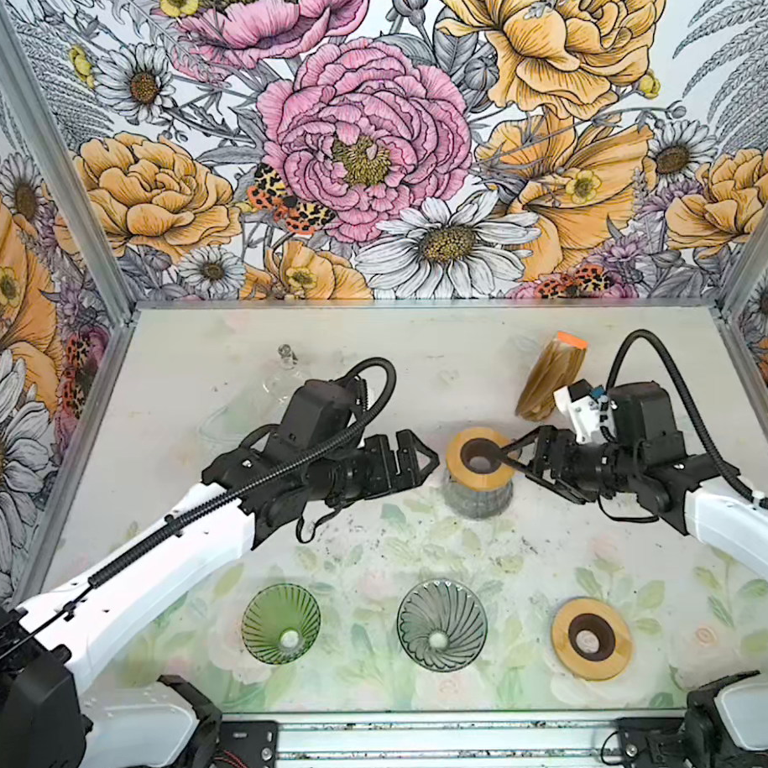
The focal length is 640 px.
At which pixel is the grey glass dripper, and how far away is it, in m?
(442, 625), 0.830 m
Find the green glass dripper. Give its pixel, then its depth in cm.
(282, 622), 81.8 cm
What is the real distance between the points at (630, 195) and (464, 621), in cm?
75.8
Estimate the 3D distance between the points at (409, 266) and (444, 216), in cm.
12.9
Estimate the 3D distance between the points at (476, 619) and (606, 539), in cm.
25.8
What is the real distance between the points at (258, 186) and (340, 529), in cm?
58.9
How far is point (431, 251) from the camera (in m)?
1.203
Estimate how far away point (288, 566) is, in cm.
91.0
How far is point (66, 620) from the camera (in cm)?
43.7
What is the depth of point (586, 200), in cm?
111.3
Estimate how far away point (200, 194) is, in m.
1.099
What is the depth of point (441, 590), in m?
0.807
